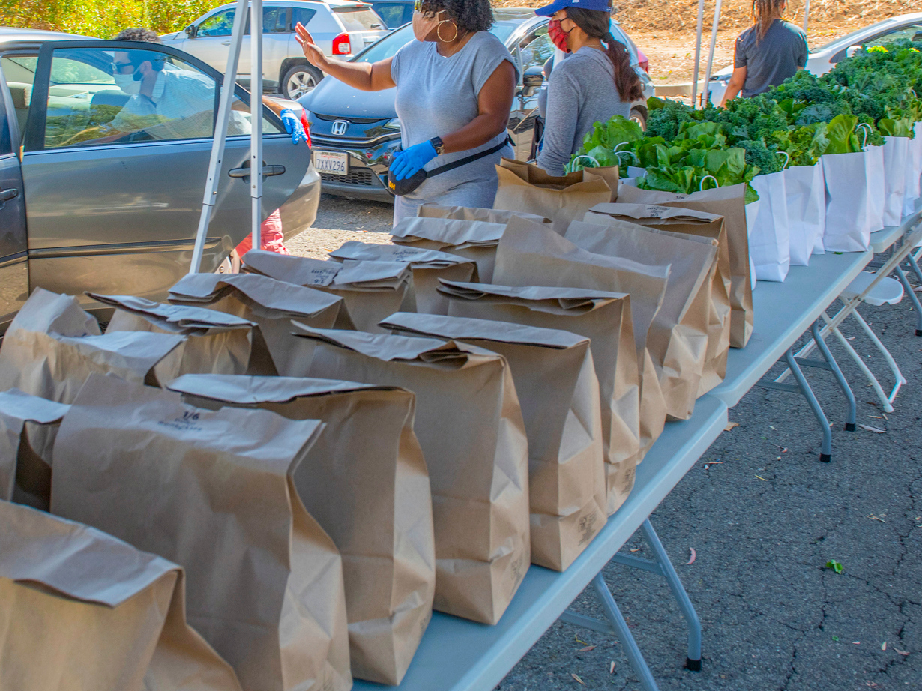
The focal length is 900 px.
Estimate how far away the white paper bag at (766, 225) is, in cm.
261.5
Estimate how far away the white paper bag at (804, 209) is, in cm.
283.2
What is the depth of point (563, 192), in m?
2.217
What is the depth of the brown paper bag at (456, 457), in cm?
115.8
